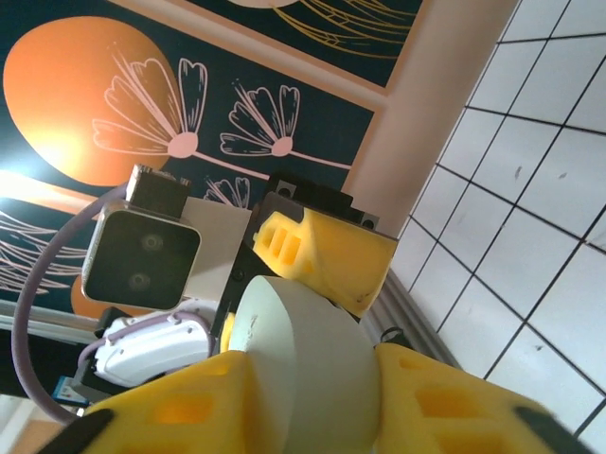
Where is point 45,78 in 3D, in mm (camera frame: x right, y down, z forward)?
(-402, -238, 579)

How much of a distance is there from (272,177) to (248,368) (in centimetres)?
11.4

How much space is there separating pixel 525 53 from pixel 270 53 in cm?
37.6

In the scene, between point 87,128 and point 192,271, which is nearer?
point 192,271

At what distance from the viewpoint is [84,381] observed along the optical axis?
37.4 centimetres

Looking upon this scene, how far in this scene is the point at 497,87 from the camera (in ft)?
1.781

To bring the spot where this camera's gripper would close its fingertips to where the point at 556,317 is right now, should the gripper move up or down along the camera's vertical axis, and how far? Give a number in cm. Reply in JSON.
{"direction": "down", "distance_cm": 5.1}

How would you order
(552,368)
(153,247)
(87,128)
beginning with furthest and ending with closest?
(87,128), (552,368), (153,247)

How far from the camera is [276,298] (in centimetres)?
9.1

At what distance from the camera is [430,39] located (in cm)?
62.8

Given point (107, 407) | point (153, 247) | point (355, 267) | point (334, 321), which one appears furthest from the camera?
point (153, 247)

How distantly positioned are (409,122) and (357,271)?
24.51 inches

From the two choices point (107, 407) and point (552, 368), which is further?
point (552, 368)

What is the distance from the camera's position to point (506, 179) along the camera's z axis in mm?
477

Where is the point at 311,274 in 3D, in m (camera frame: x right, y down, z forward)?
(0.003, 0.013, 0.113)

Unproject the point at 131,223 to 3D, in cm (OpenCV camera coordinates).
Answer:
(-7.1, -0.3, 15.4)

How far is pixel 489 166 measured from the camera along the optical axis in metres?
0.513

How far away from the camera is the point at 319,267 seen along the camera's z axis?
0.113 m

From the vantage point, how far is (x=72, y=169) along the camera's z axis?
2.075 ft

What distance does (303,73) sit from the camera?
24.71 inches

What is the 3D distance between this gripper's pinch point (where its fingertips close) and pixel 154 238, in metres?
0.099

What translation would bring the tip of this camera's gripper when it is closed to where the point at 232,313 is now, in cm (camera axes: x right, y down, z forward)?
(-3.6, 0.5, 8.6)

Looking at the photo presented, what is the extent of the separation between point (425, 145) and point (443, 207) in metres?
0.167

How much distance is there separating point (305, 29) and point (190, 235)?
549 mm

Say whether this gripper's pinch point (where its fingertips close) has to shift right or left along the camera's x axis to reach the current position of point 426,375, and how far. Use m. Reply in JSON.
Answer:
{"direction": "right", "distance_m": 0.022}

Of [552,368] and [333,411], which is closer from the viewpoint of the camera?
[333,411]

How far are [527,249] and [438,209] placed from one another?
18.9 cm
